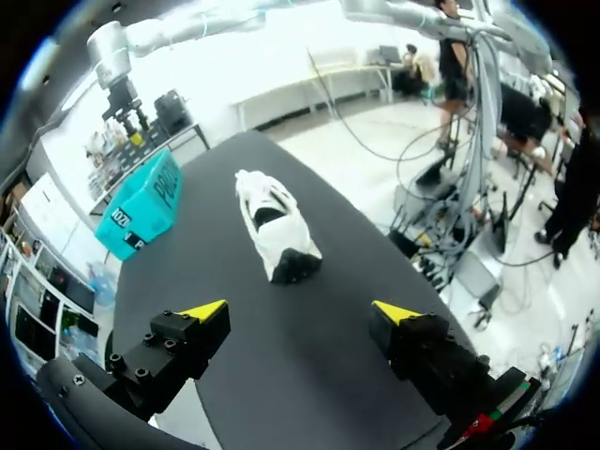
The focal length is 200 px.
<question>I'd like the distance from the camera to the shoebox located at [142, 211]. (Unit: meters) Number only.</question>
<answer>0.432</answer>
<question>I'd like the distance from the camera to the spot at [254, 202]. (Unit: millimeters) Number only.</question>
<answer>328</answer>
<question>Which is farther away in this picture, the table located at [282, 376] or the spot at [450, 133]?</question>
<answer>spot at [450, 133]</answer>
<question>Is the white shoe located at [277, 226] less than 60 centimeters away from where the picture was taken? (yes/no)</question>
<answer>Yes.</answer>
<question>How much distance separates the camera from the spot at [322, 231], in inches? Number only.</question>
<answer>14.4</answer>
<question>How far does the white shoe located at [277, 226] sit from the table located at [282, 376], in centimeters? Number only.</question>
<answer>20.4</answer>
